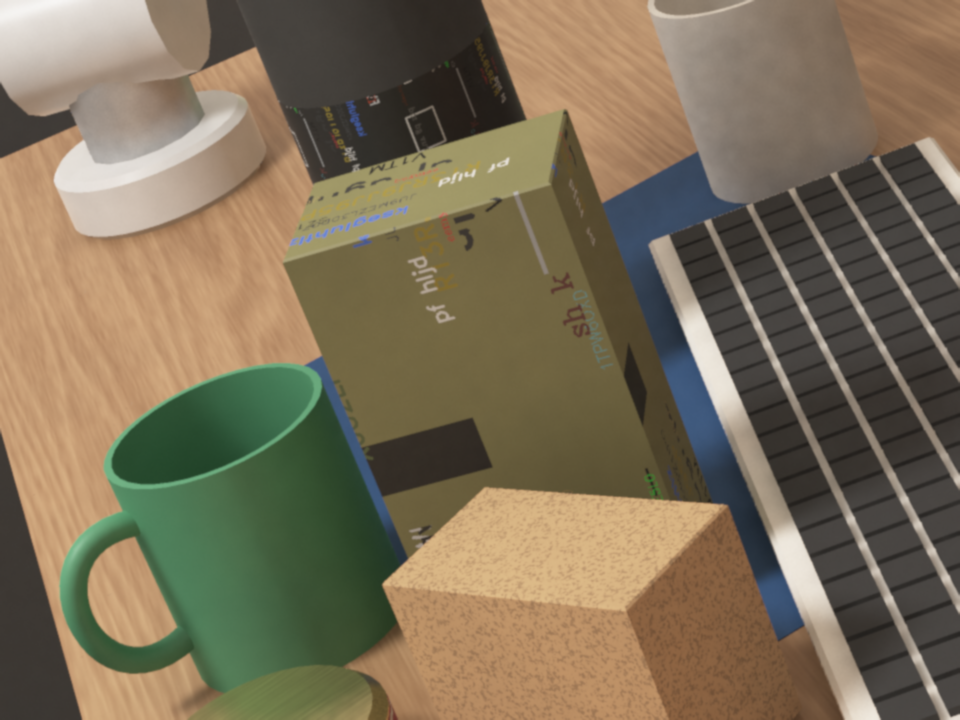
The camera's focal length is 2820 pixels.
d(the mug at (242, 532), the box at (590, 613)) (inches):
7.6
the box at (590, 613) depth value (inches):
32.5
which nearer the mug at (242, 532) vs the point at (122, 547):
mug at (242, 532)
